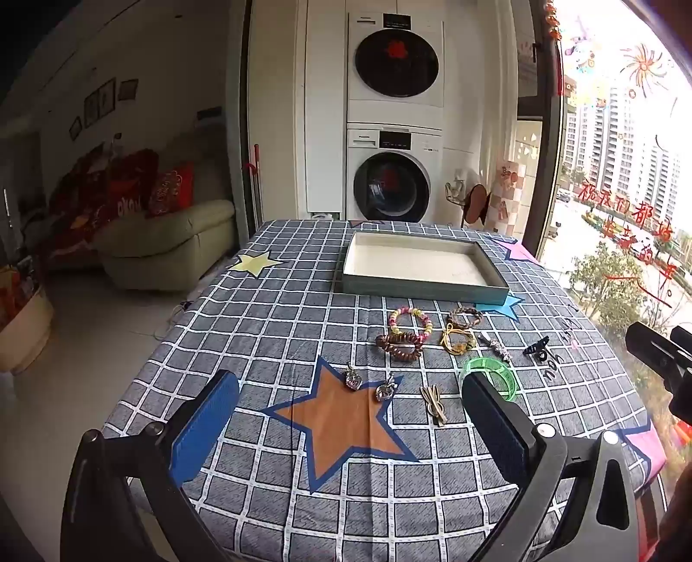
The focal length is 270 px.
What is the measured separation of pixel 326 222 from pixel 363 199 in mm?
986

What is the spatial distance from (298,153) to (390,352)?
1.390 m

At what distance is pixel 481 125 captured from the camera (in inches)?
52.93

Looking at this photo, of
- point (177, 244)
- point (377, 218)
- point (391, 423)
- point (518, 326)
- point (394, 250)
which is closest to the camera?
point (391, 423)

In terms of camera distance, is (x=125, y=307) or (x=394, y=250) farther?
(x=125, y=307)

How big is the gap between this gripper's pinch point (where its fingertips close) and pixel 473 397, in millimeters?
63

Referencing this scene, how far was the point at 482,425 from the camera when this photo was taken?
0.084 meters

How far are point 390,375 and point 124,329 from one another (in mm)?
1585

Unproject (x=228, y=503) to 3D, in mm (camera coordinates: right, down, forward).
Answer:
(-108, 187, 168)

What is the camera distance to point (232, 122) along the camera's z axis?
1.149 meters

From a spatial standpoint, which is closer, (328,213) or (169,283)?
(169,283)

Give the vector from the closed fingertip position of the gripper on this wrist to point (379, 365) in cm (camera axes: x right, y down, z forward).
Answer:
(3.8, 5.0, 18.8)

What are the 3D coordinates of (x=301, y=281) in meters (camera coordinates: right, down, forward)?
(-0.087, -0.027, 0.481)

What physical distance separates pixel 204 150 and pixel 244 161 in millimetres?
565

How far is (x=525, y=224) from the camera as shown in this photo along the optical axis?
1333 mm

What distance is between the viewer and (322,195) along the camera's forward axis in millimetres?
1696

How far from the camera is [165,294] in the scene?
1401mm

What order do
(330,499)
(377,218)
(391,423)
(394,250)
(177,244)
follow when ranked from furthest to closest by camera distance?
(377,218) > (177,244) > (394,250) > (391,423) > (330,499)

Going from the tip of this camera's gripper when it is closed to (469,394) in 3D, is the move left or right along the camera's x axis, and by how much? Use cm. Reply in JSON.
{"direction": "right", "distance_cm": 5.0}

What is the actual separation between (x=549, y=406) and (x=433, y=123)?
5.442ft

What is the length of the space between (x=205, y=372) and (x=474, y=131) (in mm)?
1895

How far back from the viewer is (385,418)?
25.7 cm

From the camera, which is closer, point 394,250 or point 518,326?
point 518,326

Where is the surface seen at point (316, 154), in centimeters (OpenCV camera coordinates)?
(-20.6, -90.0, 153.2)

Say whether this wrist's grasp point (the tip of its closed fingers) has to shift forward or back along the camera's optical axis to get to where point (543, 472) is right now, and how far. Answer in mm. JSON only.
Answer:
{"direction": "back", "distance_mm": 85}

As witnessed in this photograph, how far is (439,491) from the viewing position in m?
0.185

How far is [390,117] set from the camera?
135.0 cm
